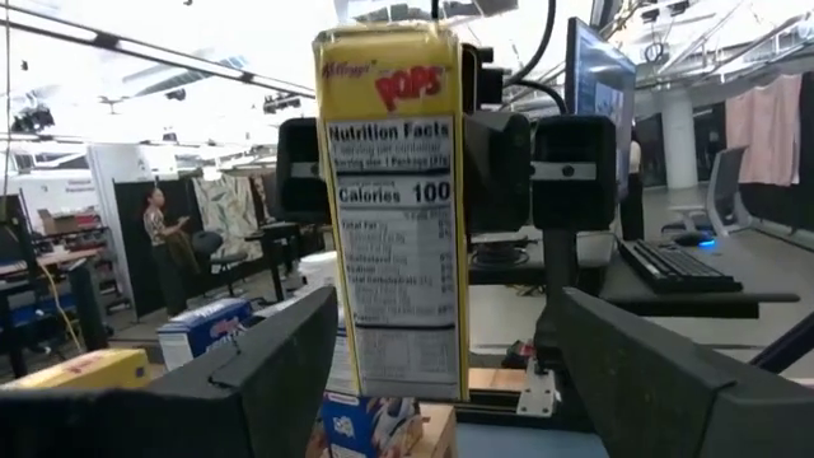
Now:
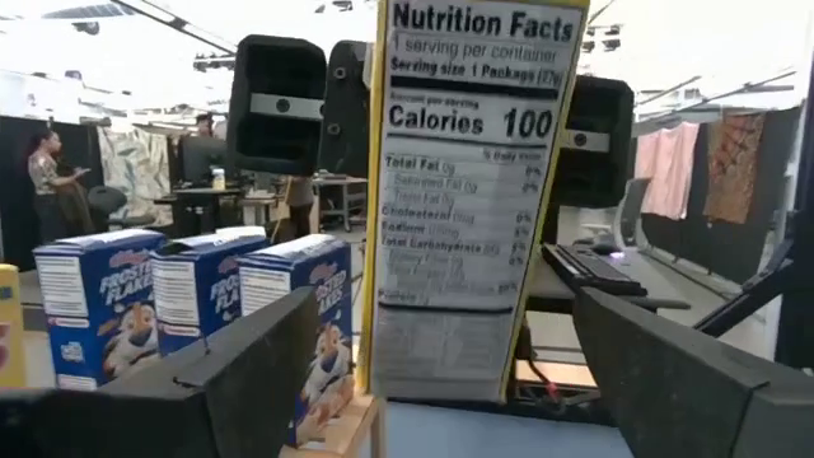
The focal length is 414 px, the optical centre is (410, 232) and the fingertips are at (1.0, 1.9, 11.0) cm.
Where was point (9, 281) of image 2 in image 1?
[141, 363]
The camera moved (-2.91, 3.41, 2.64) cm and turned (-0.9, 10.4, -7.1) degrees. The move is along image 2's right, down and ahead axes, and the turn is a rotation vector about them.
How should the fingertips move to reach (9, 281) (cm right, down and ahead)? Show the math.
In image 1: (141, 363)
Lens distortion: small
Corrected for the turn = (141, 363) rotated by (0.9, -10.4, 7.1) degrees = (3, 331)
Disparity in y = 331 − 281 = 50 px
Pixels from centre = 331 − 232 = 99 px
Depth = (focal length × move down − pixels from centre × move ahead) ÷ disparity = (414 × 3.41 − 99 × 2.64) ÷ 50 = (1411.74 − 261.36) ÷ 50 = 1150.38 ÷ 50 = 23.0 cm
Right of the camera ≈ -22.6 cm
Down from the camera ≈ 2.8 cm
Offset = (right, down, depth) − fingertips = (-22.6, 2.8, 23.0) − (1.0, 1.9, 11.0) = (-23.6, 0.9, 12.0) cm
Would closing now pinch that exact spot? no
